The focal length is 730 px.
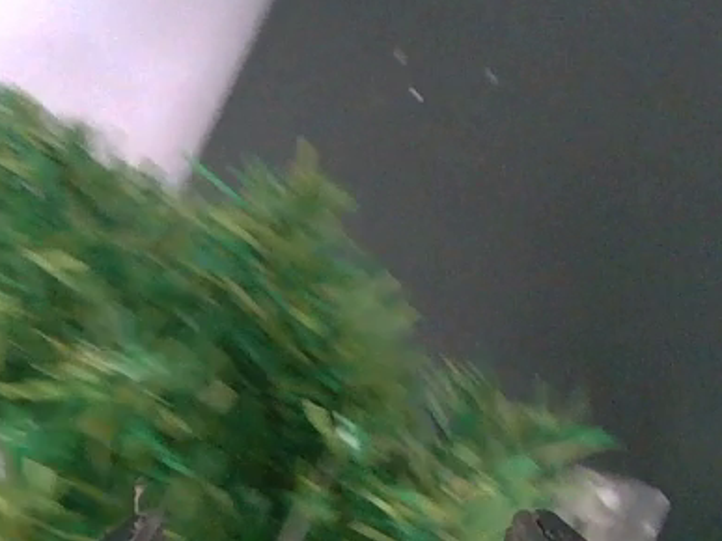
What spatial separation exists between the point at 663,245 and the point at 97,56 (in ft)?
1.629

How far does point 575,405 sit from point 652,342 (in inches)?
1.93

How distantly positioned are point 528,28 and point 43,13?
1.293 feet

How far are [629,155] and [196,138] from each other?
1.491 ft

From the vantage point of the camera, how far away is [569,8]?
18.06 inches

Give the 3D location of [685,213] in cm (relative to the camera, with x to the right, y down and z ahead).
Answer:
(16.2, -2.8, 37.4)

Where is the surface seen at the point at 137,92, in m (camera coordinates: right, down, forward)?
(-0.208, -0.165, 0.671)

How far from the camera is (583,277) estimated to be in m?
0.396

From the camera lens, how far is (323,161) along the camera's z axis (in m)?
0.553

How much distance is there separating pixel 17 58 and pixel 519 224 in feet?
1.427

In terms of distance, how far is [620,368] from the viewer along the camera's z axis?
14.52 inches

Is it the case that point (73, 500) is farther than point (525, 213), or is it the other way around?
point (525, 213)

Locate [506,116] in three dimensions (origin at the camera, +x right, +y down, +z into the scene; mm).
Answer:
(89, -95, 461)

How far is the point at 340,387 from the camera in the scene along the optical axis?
0.171m

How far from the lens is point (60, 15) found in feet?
1.983

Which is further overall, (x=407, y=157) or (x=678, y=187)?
(x=407, y=157)

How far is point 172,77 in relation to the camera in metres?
0.690

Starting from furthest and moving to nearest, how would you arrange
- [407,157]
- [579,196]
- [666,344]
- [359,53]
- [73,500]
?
[359,53] → [407,157] → [579,196] → [666,344] → [73,500]

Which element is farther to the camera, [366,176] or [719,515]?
[366,176]

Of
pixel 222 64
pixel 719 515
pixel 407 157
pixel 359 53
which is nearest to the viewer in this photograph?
pixel 719 515

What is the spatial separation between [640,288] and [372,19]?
311 millimetres

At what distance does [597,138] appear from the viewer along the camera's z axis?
1.371 ft

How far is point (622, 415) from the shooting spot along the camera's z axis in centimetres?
36.1
